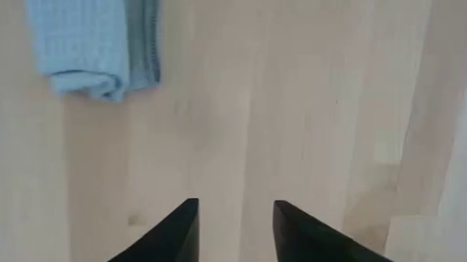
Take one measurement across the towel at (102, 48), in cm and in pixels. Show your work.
Physical size ≈ 8.6 cm
Edges: (34, 48), (158, 48)
Size in the image = 158 − 34 = 124 px
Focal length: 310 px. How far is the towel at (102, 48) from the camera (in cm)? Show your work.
Depth = focal length × physical size / size in the image = 310 × 8.6 / 124 = 21.5 cm
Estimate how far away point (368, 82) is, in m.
0.247
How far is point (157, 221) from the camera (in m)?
0.254
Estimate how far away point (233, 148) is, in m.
0.247
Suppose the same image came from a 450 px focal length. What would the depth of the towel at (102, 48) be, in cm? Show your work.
Depth = focal length × physical size / size in the image = 450 × 8.6 / 124 = 31.2 cm
